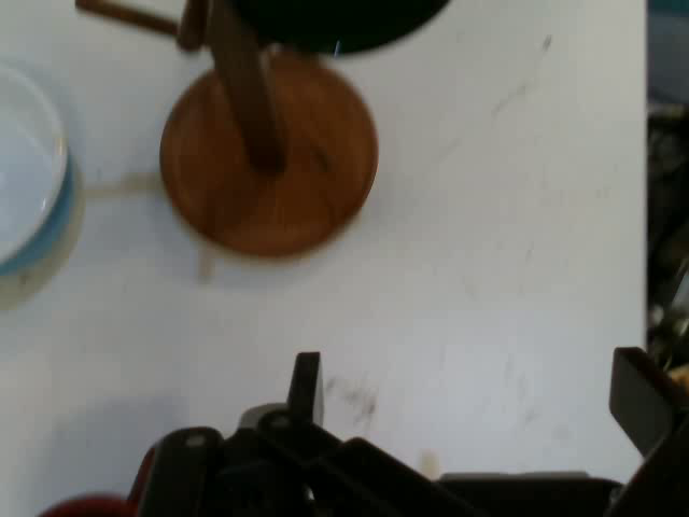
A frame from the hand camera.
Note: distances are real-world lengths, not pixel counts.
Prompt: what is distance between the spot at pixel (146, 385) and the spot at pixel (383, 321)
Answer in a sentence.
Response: The 3D distance between the spot at pixel (146, 385) and the spot at pixel (383, 321) comes to 15.7 centimetres.

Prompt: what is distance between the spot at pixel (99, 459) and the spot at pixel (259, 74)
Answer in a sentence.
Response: The 3D distance between the spot at pixel (99, 459) and the spot at pixel (259, 74) comes to 25.5 centimetres.

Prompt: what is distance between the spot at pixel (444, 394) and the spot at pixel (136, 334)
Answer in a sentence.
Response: The 3D distance between the spot at pixel (444, 394) and the spot at pixel (136, 334) comes to 20.3 centimetres.

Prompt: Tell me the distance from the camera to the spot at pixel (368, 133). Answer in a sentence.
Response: From where the picture was taken, the spot at pixel (368, 133) is about 46.0 centimetres away.

